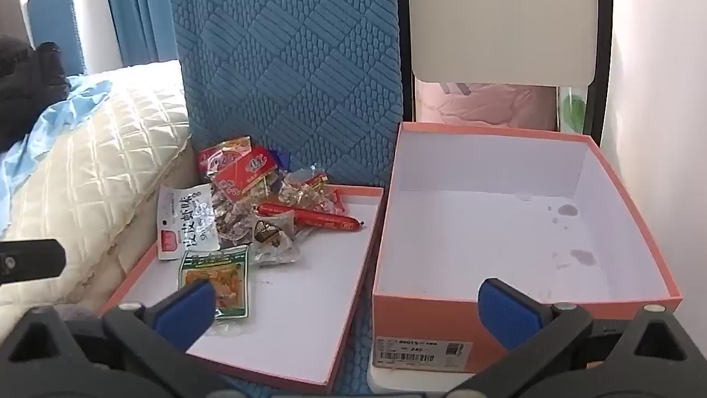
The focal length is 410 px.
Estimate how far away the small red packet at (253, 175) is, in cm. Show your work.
True span ≈ 9.5 cm
Opposite edges: (224, 194), (275, 161)
Span in pixels = sqrt((275 - 224)^2 + (194 - 161)^2) = 61 px
Depth = focal length * true span / span in pixels = 410 * 9.5 / 61 = 63.9 cm
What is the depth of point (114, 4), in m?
2.69
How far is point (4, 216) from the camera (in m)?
0.43
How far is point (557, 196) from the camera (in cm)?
57.3
